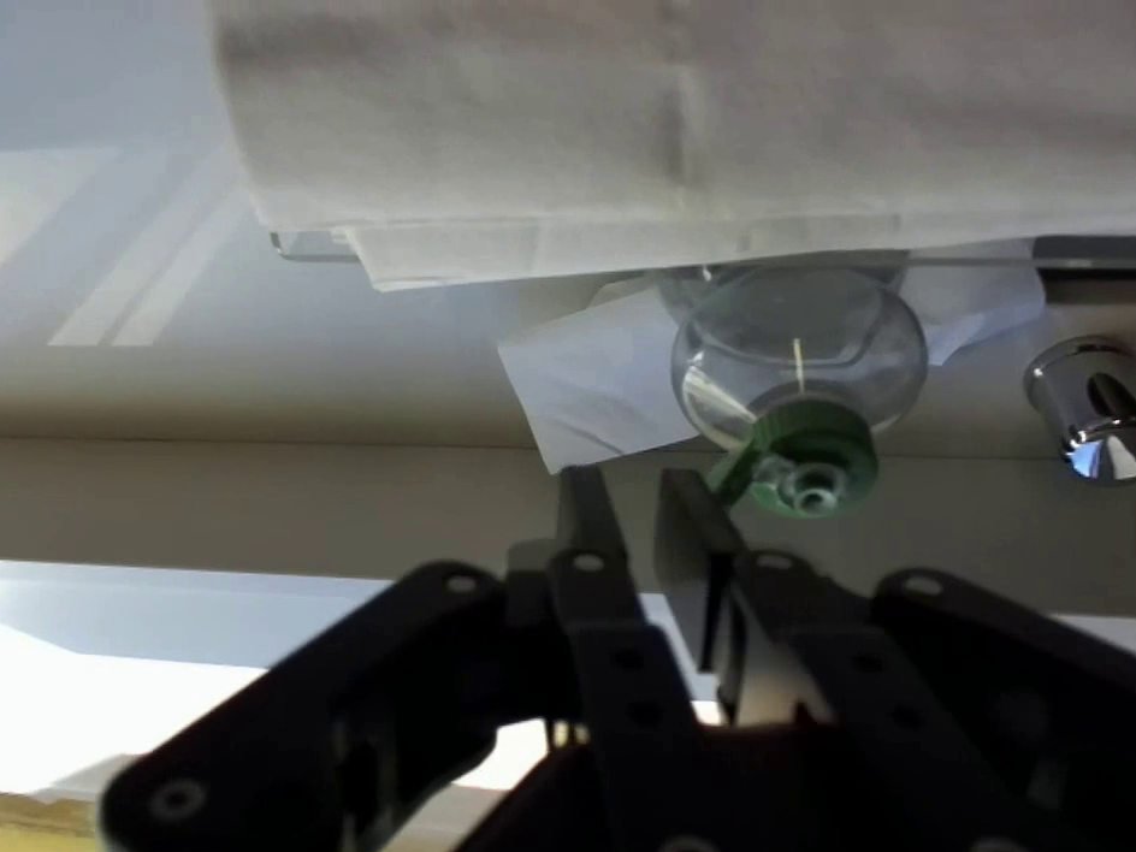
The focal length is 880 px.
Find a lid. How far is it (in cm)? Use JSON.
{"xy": [734, 474], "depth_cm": 21.8}
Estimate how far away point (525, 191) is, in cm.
20.6
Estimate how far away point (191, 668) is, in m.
0.584
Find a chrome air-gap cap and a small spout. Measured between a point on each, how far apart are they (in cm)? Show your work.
Chrome air-gap cap: pixel (1100, 409), depth: about 39.2 cm
Small spout: pixel (816, 493), depth: about 20.6 cm
Difference in the image plane: about 20.1 cm
Depth difference = 39.2 - 20.6 = 18.6 cm
Total distance = sqrt(difference in the image plane^2 + depth difference^2) = sqrt(20.1^2 + 18.6^2) = 27.4 cm
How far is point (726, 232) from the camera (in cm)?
21.1
